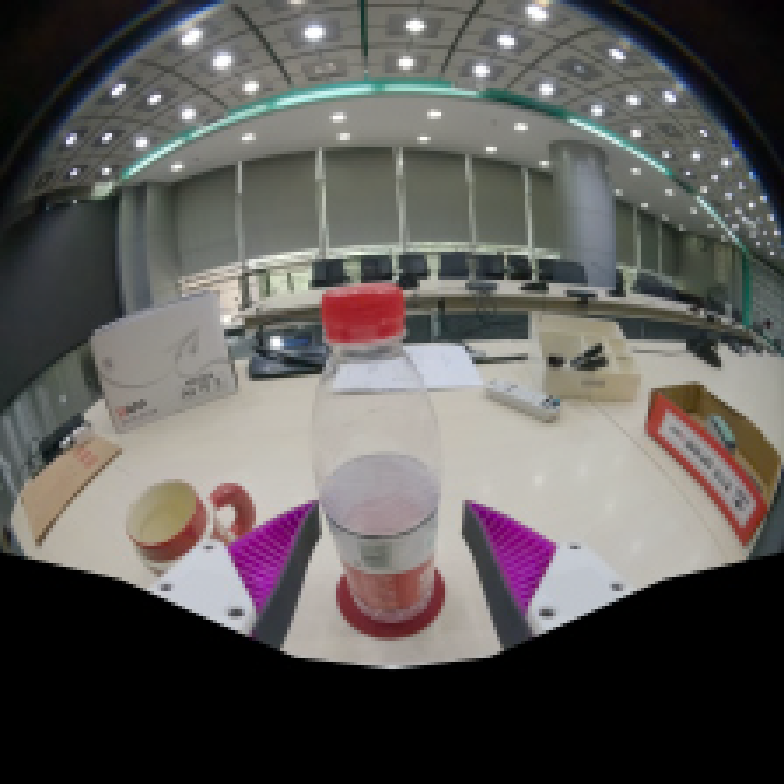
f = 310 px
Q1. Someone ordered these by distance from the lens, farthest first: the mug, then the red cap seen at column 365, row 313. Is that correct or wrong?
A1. correct

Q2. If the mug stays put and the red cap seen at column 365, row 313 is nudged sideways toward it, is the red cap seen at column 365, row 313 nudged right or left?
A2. left

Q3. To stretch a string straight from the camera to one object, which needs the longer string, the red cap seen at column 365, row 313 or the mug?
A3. the mug

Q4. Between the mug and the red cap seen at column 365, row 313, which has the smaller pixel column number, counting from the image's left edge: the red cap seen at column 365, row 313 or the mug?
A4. the mug

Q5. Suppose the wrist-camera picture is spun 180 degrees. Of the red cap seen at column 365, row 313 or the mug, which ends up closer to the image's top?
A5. the mug

